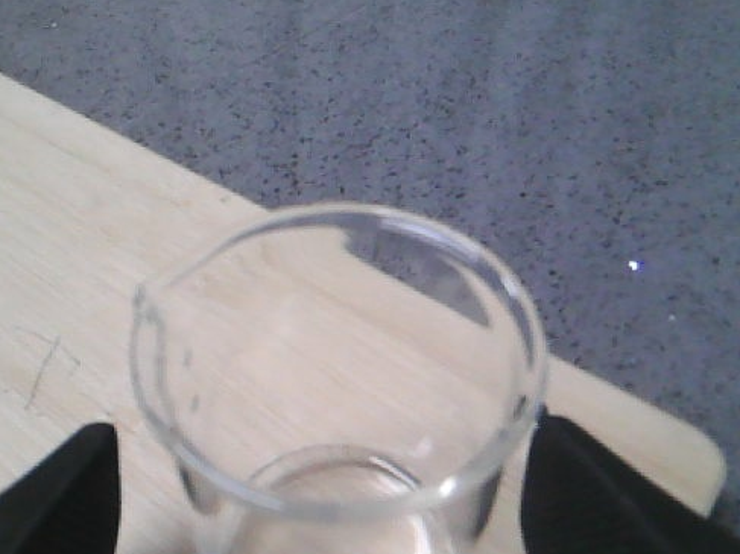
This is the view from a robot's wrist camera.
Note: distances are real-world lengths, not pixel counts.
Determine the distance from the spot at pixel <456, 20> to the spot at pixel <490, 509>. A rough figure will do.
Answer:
approx. 26 cm
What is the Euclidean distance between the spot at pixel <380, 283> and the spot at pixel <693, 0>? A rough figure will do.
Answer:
approx. 28 cm
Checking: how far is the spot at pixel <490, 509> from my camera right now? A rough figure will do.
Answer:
approx. 14 cm
